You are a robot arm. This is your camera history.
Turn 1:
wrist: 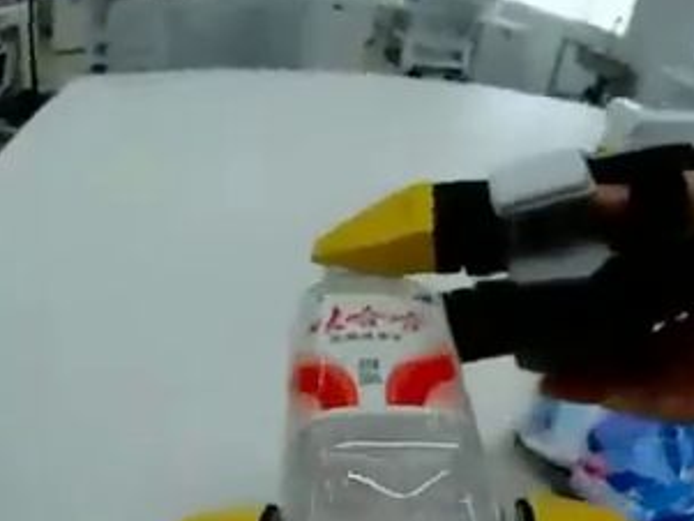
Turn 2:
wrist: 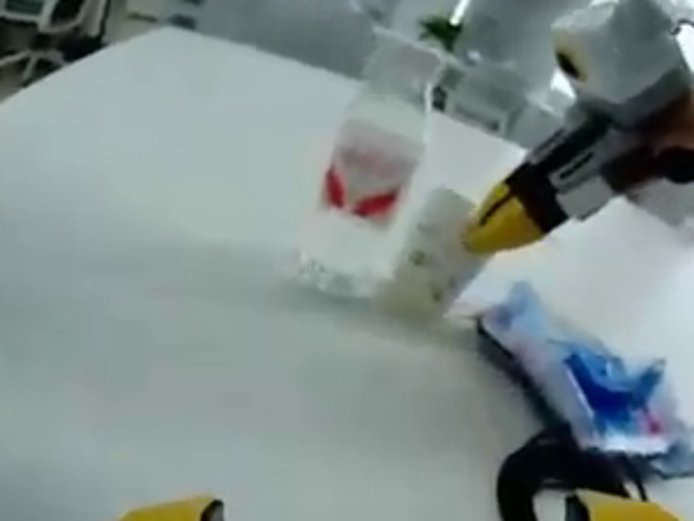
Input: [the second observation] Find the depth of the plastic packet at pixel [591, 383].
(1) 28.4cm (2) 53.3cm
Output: 1
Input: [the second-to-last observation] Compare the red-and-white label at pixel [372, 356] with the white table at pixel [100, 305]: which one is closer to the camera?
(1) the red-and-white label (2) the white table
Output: 1
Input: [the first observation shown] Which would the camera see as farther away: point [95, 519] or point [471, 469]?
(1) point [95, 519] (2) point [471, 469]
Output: 1
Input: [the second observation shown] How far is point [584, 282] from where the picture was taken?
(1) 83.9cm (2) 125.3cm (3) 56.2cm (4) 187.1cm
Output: 3
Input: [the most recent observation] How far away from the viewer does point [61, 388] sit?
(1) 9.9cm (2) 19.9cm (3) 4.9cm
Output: 2
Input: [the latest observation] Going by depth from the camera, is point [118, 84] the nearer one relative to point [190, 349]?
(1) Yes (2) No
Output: 2
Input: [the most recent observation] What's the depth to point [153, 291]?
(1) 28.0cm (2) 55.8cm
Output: 1
